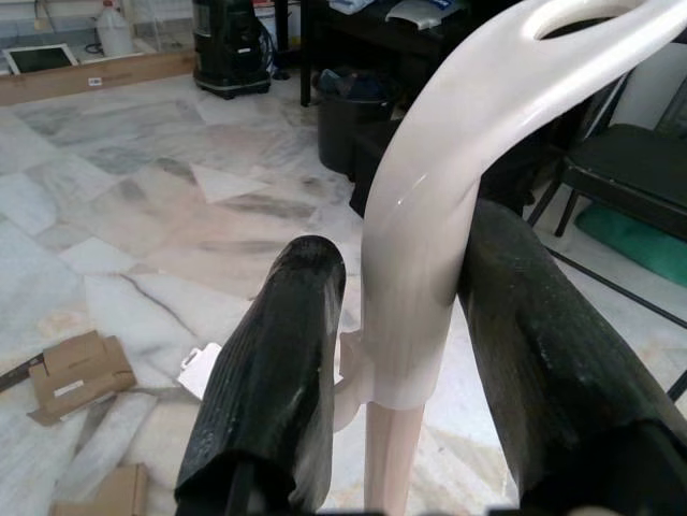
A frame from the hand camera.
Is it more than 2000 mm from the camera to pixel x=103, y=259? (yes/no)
no
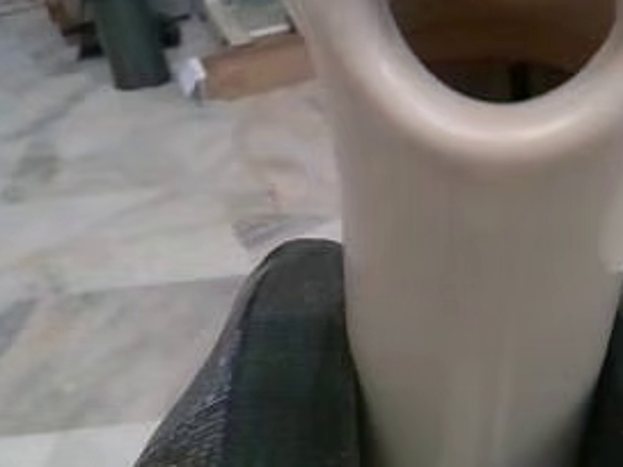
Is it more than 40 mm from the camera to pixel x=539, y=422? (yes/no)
yes
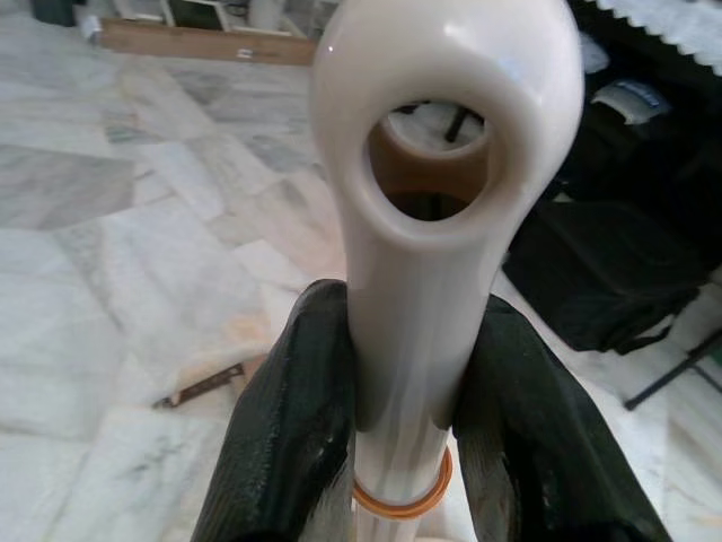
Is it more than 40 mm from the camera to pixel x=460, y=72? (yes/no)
yes
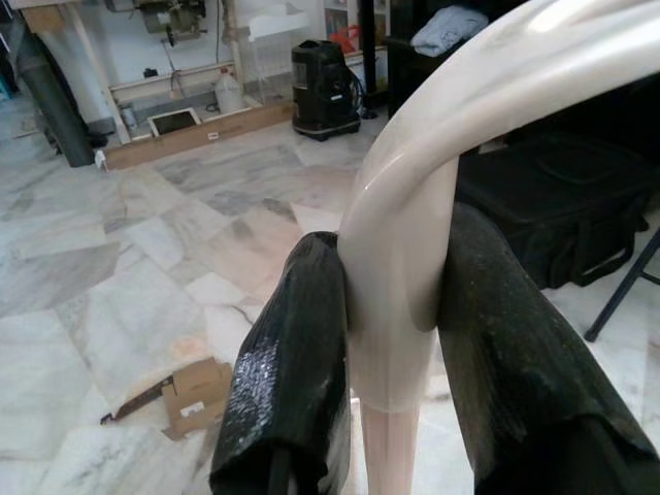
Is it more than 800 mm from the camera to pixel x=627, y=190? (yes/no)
yes
